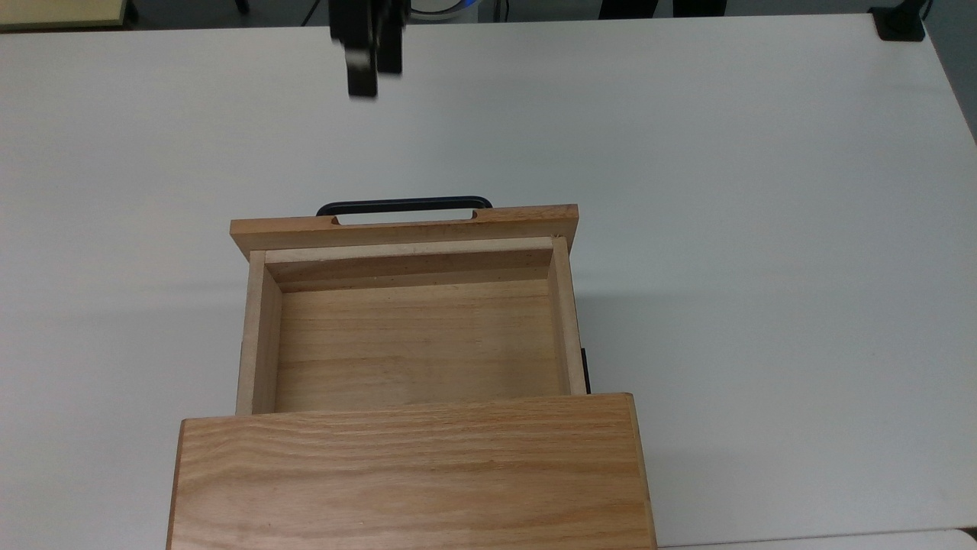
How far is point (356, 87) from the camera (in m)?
0.510
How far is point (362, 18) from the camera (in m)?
0.469
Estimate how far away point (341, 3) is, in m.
0.466
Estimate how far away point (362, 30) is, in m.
0.472
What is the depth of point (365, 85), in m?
0.509
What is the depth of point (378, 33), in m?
0.578
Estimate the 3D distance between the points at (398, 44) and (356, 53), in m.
0.091
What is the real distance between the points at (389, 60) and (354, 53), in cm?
9.3
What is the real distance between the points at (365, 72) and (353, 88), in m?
0.017
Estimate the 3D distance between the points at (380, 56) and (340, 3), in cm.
12.1
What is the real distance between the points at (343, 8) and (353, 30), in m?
0.032
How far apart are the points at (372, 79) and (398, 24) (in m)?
0.087
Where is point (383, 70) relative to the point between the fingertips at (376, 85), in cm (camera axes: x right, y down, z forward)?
0.1, -2.2, 3.2
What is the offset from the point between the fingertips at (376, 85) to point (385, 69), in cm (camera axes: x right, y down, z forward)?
0.2, -2.3, 3.2
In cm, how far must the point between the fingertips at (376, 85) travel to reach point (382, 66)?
3.9
